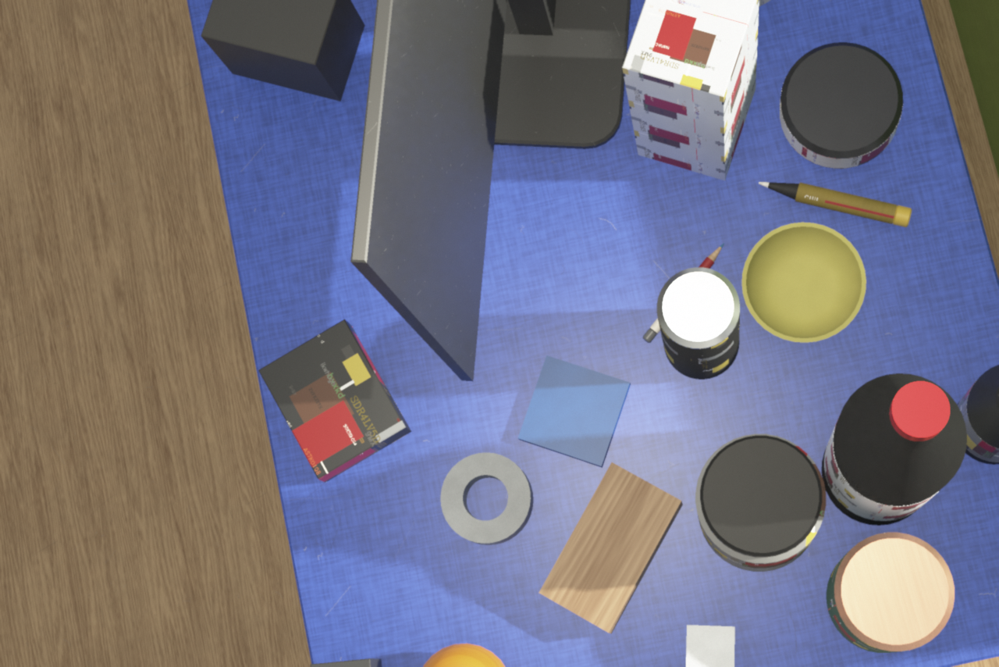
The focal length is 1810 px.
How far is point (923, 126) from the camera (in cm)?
129.5
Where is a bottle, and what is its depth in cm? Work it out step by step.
Location: (893, 448)
Endpoints: (845, 403), (935, 493)
Span in the image = sqrt((935 - 845)^2 + (493 - 403)^2) = 127 px
True span ≈ 7.3 cm
Distance from the camera = focal length * true span / span in the image = 1810 * 7.3 / 127 = 104.0 cm
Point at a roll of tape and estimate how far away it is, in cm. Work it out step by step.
Location: (461, 487)
Endpoints: (454, 466), (519, 531)
Span in the image = sqrt((519 - 454)^2 + (531 - 466)^2) = 92 px
True span ≈ 6.4 cm
Distance from the camera = focal length * true span / span in the image = 1810 * 6.4 / 92 = 125.9 cm
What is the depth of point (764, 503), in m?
1.136
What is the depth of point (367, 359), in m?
1.292
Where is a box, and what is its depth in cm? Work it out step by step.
Location: (334, 401)
Endpoints: (302, 344), (366, 458)
Span in the image = sqrt((366 - 302)^2 + (458 - 344)^2) = 131 px
True span ≈ 9.4 cm
Distance from the camera = focal length * true span / span in the image = 1810 * 9.4 / 131 = 129.9 cm
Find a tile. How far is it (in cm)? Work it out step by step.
Location: (574, 411)
Endpoints: (560, 453), (588, 368)
Span in the image = sqrt((588 - 560)^2 + (453 - 368)^2) = 89 px
True span ≈ 6.3 cm
Distance from the camera = focal length * true span / span in the image = 1810 * 6.3 / 89 = 128.1 cm
